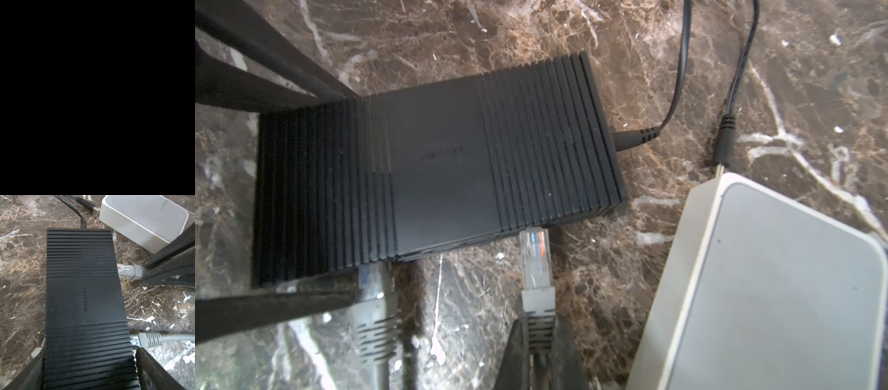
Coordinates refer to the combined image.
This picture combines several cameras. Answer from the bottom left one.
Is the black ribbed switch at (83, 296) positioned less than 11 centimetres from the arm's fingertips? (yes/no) Yes
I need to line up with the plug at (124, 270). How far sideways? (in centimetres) 3.4 centimetres to the right to line up with the plug at (124, 270).
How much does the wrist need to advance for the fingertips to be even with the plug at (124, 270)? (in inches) 2.0 inches or so.
